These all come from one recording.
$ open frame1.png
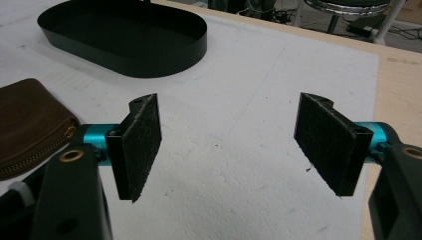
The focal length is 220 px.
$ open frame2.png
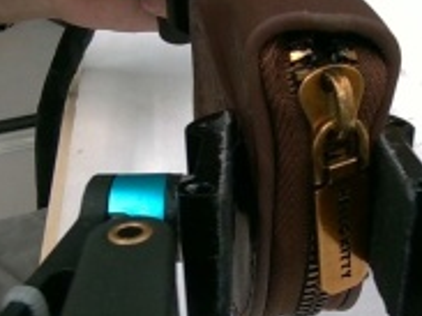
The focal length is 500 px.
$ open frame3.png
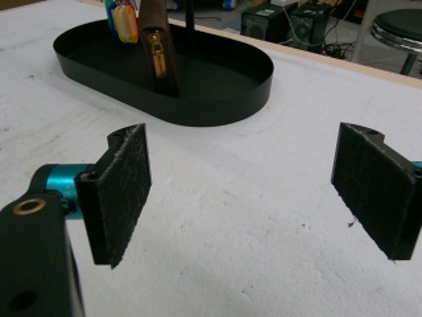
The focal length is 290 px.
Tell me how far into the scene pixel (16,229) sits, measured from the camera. About 6.2 centimetres.
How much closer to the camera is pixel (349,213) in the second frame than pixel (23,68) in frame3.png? 28.4 centimetres.
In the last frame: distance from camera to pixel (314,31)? About 156.7 centimetres.
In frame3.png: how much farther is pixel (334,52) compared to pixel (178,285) About 167.1 centimetres.
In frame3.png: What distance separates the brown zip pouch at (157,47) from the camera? About 26.7 centimetres.
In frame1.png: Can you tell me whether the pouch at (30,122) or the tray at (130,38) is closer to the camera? The pouch.
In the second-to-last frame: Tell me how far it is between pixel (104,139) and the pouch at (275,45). About 23.7 centimetres.
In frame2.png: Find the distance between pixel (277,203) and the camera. About 9.7 centimetres.
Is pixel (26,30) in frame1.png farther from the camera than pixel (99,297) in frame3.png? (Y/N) Y.
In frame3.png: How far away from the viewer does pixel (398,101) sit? About 31.3 centimetres.
